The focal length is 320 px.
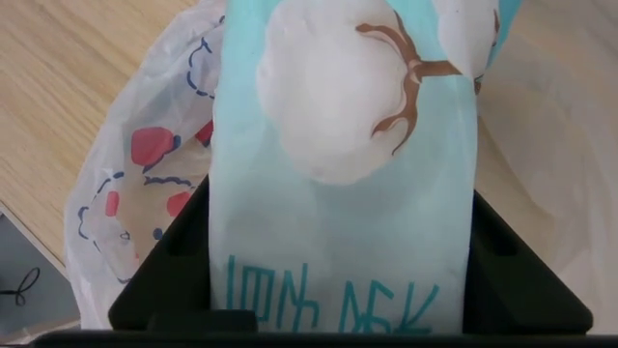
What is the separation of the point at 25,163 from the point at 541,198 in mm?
351

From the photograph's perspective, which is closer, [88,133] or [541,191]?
[541,191]

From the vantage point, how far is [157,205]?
0.599 ft

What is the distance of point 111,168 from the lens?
0.159m

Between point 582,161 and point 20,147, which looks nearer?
point 582,161

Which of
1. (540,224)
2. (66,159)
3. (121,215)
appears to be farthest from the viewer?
(66,159)

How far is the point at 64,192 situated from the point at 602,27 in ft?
1.249

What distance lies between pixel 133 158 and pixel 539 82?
251 millimetres

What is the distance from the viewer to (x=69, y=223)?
151 mm

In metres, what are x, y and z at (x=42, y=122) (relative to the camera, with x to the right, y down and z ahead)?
(-0.201, -0.039, 0.237)

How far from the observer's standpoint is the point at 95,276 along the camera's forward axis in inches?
5.47

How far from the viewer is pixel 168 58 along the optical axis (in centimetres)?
18.6

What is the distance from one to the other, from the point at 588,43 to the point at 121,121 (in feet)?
0.961

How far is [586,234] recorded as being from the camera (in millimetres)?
182

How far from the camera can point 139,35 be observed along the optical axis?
24.4 centimetres

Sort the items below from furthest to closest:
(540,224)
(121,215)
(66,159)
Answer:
(66,159), (540,224), (121,215)

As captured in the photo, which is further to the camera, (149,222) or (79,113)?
(79,113)

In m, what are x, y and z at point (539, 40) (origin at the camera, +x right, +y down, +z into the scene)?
(0.154, -0.089, 0.208)

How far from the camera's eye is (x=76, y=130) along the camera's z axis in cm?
23.1

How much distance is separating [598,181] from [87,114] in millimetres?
344

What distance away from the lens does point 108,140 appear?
0.167 meters

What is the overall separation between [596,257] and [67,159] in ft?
1.140

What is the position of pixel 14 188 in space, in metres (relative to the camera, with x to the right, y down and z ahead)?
(-0.212, 0.010, 0.227)
